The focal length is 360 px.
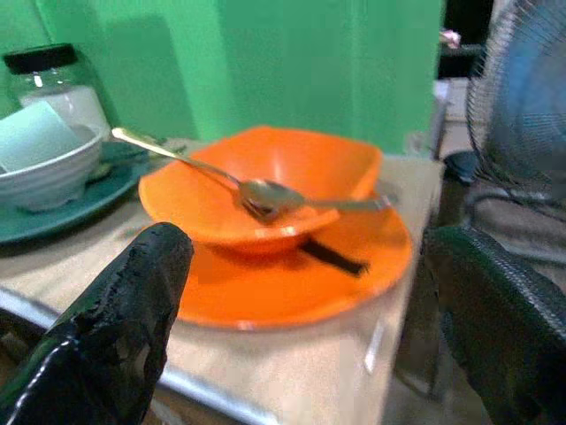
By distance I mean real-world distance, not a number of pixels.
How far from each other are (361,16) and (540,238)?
543 millimetres

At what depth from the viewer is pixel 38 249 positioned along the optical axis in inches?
13.20

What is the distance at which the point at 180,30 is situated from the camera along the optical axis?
469 millimetres

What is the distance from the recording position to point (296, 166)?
0.350 metres

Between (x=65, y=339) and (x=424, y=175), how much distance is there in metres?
0.370

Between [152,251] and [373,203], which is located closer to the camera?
[152,251]

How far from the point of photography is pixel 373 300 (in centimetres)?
23.2

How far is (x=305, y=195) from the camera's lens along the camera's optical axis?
33.9 centimetres

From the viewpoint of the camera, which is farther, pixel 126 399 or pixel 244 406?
pixel 244 406

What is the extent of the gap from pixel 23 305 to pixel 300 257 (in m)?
0.211

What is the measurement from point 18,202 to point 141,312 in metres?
0.386

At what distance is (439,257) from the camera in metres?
0.091

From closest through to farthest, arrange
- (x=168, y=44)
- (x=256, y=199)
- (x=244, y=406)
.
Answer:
1. (x=244, y=406)
2. (x=256, y=199)
3. (x=168, y=44)

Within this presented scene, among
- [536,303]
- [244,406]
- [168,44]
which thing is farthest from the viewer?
[168,44]

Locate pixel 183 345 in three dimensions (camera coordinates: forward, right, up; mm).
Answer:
(219, -59, -84)

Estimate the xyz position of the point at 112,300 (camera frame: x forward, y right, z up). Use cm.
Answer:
(6.4, -3.0, -1.6)

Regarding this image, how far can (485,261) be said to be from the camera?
0.075 meters

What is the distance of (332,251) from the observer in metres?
0.270

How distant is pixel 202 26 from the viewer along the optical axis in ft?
1.481

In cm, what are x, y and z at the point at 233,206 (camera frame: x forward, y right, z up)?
(33.2, -4.3, 0.1)

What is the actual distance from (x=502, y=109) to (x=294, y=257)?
0.522m

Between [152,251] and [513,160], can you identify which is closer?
[152,251]
